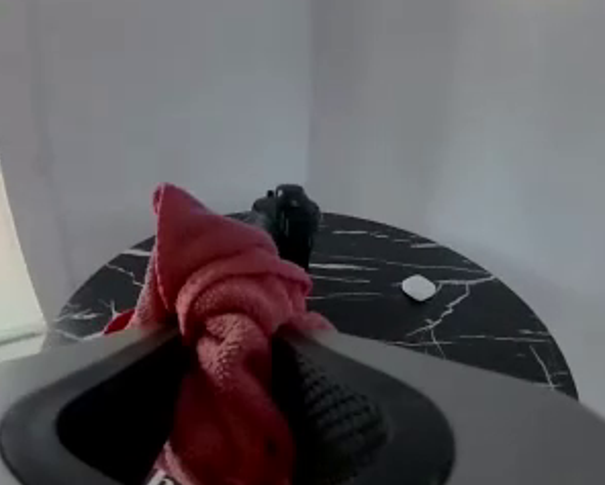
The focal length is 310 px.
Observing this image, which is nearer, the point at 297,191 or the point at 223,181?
the point at 297,191

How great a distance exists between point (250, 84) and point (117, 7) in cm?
50.4

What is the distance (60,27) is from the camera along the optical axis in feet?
1.519

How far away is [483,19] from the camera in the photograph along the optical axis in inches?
26.19

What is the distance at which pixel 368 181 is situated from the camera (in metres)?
1.109

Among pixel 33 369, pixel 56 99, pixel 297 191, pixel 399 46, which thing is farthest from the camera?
pixel 399 46

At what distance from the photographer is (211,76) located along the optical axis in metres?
0.830

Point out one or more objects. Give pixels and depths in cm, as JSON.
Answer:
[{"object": "cloth", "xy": [223, 293], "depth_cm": 9.9}]

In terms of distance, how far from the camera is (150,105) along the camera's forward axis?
28.52 inches

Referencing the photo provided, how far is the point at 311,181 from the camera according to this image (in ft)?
4.285

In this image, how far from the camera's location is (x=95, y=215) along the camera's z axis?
73.3 cm

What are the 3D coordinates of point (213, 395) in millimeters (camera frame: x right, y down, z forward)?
(-26, 49, 92)

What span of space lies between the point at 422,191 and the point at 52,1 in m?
1.168

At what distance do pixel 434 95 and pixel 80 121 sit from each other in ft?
3.272

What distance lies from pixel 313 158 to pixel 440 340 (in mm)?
928

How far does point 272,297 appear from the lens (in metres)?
0.107

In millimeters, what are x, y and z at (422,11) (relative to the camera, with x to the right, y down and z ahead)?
(394, -654, 761)

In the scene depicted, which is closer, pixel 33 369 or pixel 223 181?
pixel 33 369
